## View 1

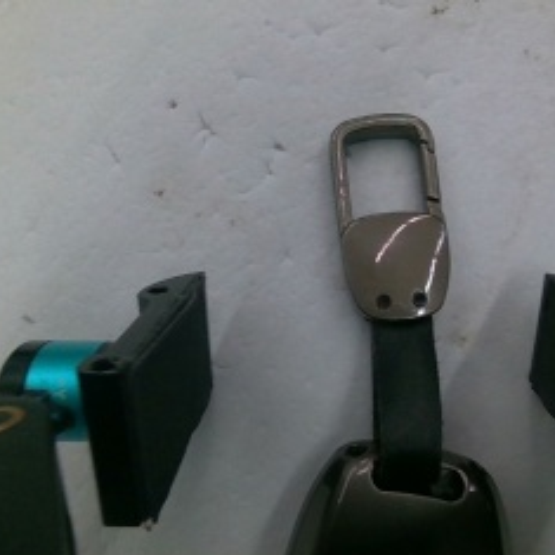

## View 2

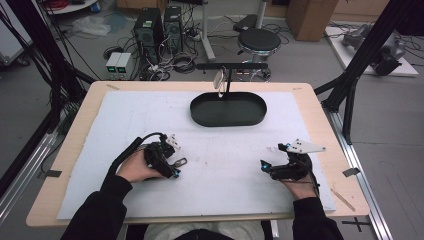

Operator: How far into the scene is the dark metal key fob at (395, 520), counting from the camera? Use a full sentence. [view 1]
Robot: The camera is separated from the dark metal key fob at (395, 520) by 8.5 centimetres.
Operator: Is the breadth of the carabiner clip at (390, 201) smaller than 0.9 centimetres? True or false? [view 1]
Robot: False.
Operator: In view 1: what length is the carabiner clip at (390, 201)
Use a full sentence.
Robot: The true length of the carabiner clip at (390, 201), not its pixel size, is 4.3 centimetres.
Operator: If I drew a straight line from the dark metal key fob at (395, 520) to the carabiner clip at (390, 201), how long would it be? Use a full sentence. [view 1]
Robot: The distance from the dark metal key fob at (395, 520) to the carabiner clip at (390, 201) is 6.2 centimetres.
